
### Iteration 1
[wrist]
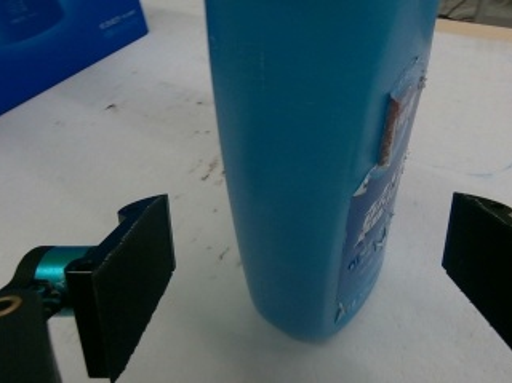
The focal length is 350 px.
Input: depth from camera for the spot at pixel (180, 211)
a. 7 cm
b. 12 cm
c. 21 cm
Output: c. 21 cm
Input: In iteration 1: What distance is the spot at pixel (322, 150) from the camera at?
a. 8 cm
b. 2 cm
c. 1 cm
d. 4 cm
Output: a. 8 cm

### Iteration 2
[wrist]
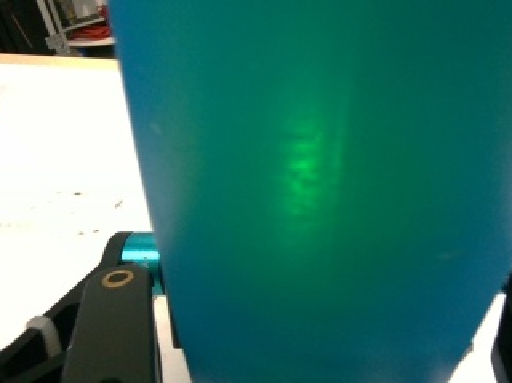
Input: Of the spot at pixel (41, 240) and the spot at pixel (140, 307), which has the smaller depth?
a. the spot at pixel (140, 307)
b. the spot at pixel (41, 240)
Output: a. the spot at pixel (140, 307)

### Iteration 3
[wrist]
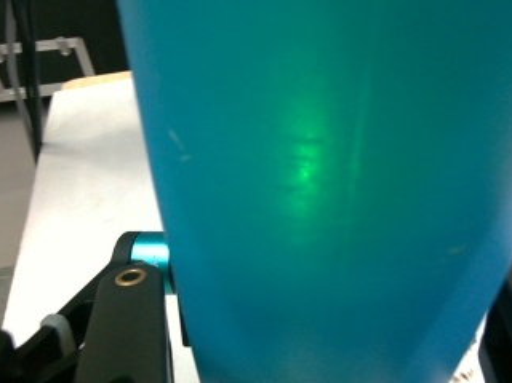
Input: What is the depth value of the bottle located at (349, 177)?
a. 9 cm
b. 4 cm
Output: b. 4 cm
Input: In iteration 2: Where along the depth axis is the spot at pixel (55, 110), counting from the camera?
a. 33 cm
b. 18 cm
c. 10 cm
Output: a. 33 cm
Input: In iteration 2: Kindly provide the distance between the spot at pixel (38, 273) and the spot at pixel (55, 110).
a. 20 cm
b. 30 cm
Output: a. 20 cm
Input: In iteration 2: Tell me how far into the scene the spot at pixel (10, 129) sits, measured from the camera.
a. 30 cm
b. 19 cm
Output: a. 30 cm
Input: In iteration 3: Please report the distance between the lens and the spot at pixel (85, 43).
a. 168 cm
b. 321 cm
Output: a. 168 cm
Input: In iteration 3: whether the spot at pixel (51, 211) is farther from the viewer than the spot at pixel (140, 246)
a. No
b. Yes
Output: b. Yes
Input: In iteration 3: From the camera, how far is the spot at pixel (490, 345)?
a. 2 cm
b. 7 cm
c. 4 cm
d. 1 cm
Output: b. 7 cm
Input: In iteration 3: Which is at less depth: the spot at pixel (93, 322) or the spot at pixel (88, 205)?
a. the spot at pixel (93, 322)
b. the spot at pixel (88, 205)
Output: a. the spot at pixel (93, 322)
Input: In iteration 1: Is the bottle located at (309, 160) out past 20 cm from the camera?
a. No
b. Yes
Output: a. No
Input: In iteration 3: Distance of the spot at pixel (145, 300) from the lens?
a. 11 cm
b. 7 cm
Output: b. 7 cm
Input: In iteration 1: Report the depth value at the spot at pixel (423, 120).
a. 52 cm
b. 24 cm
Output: b. 24 cm
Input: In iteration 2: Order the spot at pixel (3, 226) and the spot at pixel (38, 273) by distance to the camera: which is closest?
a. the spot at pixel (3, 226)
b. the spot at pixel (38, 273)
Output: b. the spot at pixel (38, 273)
